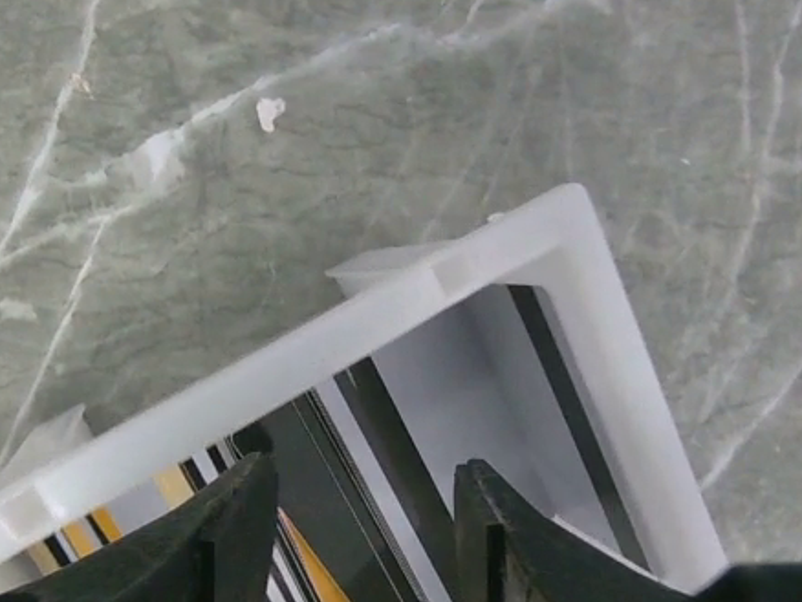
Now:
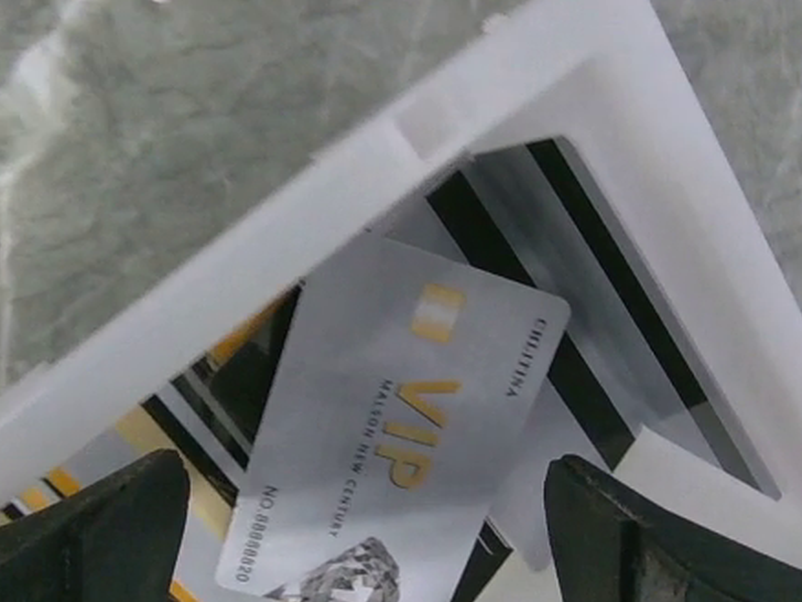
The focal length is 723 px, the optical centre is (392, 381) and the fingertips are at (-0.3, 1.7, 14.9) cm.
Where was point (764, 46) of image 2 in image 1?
[673, 288]
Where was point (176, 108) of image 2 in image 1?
[253, 207]
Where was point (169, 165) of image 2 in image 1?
[234, 246]
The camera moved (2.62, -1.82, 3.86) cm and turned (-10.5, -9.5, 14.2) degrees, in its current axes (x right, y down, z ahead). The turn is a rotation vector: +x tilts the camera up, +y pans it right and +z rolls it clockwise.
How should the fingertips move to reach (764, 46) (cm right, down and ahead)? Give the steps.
Match in image 1: (673, 288)
Lens distortion: small, but the point shifts too little to triangulate reliably
Depth: about 18.4 cm
Right of the camera: about 9.6 cm
Down from the camera: about -8.6 cm
From the fingertips = (right, down, depth) - fingertips = (9.6, -8.6, 18.4) - (-0.3, 1.7, 14.9) = (9.9, -10.3, 3.5) cm
Between the fingers? no
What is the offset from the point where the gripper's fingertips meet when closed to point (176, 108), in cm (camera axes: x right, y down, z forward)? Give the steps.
Match in image 1: (253, 207)
Lens distortion: small
Without the rotation = (253, 207) rotated by (10.5, 9.5, -14.2) degrees = (313, 93)
Disparity in x = 313 - 176 = 137 px
Pixels from centre = 313 - 392 = -79 px
Depth = (focal length * move right - pixels from centre * move ahead) / disparity = (723 * 2.62 - (-79) * 3.86) / 137 = (1894.26 - (-304.94)) / 137 = 2199.2 / 137 = 16.1 cm
Right of the camera = (x - centre x) * depth / focal length = (176 - 392) * 16.1 / 723 = -4.8 cm
Down from the camera = (y - centre y) * depth / focal length = (108 - 381) * 16.1 / 723 = -6.1 cm
From the fingertips = (right, down, depth) - fingertips = (-4.8, -6.1, 16.1) - (-0.3, 1.7, 14.9) = (-4.5, -7.8, 1.2) cm
Between the fingers? no
